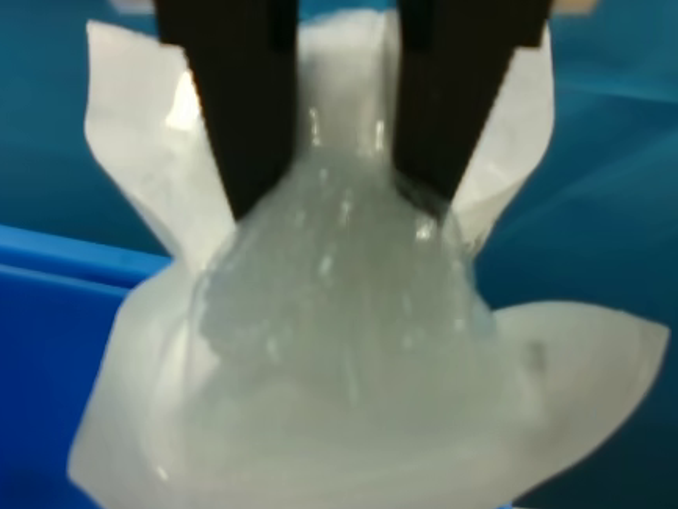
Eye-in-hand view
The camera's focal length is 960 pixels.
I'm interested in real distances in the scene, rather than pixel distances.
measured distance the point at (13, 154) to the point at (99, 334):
18.3 centimetres.
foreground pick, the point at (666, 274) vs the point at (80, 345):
The point at (80, 345).
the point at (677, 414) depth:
55.2 centimetres.
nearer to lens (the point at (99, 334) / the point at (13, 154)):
The point at (99, 334).
